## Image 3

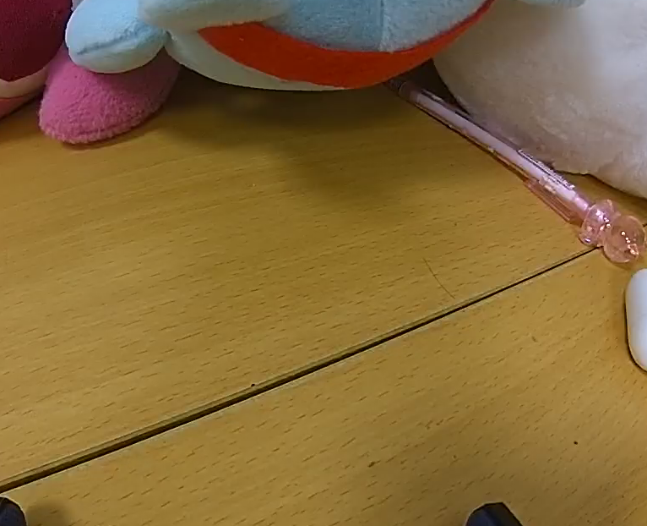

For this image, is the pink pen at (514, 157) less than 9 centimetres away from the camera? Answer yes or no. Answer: No.
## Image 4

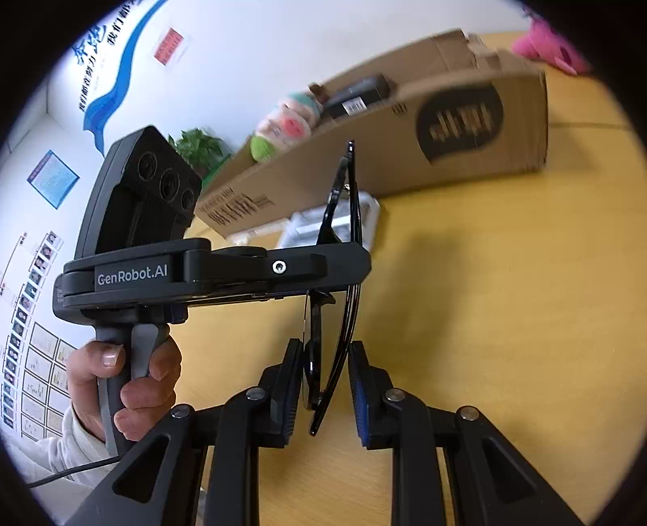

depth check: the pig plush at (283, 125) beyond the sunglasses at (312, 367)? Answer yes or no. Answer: Yes.
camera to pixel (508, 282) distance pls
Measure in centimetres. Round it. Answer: 12 centimetres.
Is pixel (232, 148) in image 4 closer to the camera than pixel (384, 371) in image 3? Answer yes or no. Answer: No.
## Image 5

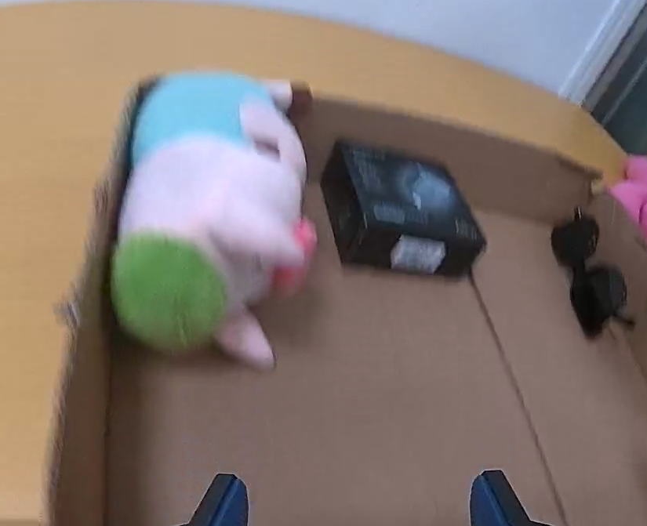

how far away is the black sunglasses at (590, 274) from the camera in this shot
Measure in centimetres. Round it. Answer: 39 centimetres.
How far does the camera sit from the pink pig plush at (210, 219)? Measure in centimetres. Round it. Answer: 21 centimetres.
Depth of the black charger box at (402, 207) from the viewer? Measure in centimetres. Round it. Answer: 33 centimetres.
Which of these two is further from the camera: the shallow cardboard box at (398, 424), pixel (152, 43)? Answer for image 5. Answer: Pixel (152, 43).
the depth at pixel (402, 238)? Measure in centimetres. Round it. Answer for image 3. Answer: 17 centimetres.
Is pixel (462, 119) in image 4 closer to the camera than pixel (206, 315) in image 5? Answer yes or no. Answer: Yes.
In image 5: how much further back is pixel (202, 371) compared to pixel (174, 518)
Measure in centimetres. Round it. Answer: 6 centimetres.
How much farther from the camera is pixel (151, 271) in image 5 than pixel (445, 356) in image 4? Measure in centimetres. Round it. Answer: 9 centimetres.
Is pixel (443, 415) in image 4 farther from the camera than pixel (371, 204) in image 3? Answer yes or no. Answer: No.
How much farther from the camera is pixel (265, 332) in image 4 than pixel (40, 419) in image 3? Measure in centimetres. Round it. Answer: 11 centimetres.
